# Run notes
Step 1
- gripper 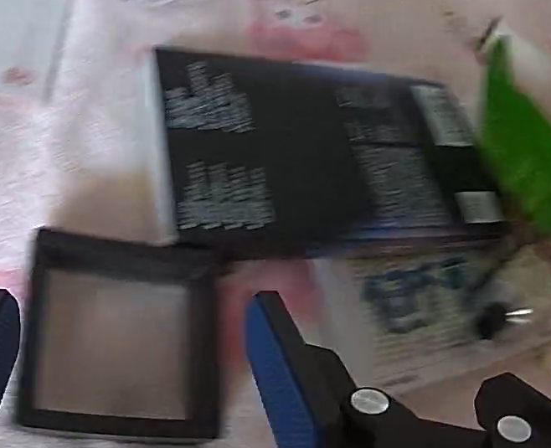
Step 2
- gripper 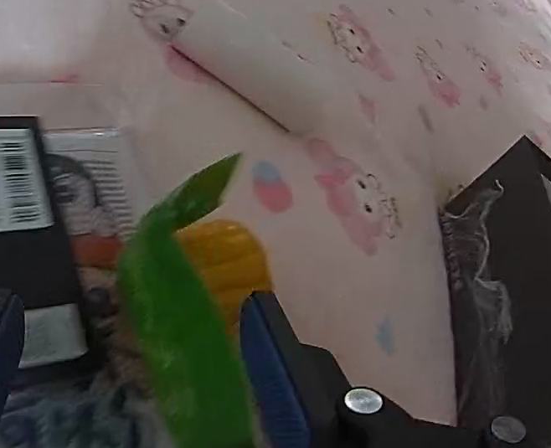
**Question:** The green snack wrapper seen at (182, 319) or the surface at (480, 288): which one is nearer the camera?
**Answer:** The green snack wrapper seen at (182, 319)

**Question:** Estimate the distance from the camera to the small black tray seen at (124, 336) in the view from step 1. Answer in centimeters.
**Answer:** 17.1 cm

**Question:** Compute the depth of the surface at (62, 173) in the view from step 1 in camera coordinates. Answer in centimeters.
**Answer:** 18.6 cm

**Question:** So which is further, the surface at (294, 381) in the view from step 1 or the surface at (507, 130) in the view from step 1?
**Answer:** The surface at (507, 130) in the view from step 1

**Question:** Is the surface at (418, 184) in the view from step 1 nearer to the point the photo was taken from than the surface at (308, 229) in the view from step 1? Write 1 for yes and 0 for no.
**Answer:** 0

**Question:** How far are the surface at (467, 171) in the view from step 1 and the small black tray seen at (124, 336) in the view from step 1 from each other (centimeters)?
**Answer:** 19.3 cm

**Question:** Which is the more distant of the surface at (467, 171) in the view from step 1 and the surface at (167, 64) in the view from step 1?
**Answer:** The surface at (467, 171) in the view from step 1

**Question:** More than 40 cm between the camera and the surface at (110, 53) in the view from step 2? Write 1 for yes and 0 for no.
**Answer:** 0

